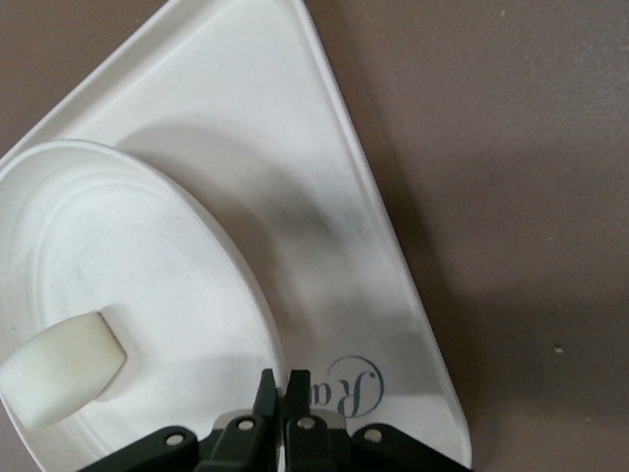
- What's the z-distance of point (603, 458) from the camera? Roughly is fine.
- About 13 cm.
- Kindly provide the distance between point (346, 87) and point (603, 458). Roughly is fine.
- About 15 cm.
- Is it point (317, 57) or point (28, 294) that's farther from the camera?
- Point (28, 294).
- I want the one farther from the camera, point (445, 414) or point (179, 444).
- Point (445, 414).
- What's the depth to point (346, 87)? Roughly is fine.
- About 15 cm.
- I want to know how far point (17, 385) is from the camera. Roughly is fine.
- About 19 cm.
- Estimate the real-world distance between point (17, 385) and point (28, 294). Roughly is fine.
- About 6 cm.
